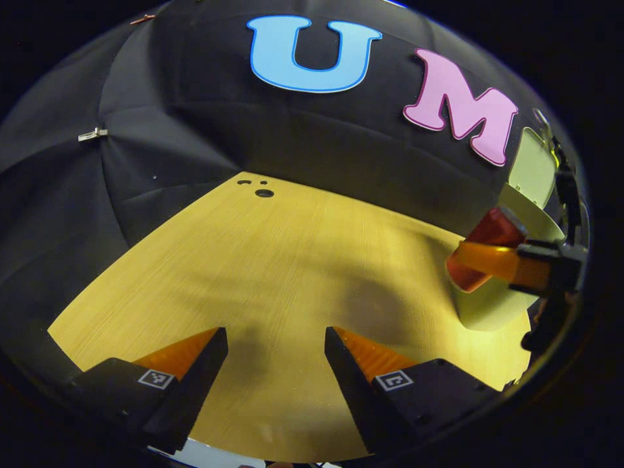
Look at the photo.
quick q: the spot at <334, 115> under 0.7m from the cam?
Yes
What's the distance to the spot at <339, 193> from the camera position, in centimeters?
65.8cm
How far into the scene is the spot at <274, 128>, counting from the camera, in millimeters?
509mm
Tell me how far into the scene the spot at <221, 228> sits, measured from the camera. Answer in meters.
0.409m
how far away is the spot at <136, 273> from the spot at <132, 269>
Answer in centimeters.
1.4cm
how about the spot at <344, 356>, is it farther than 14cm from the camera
No
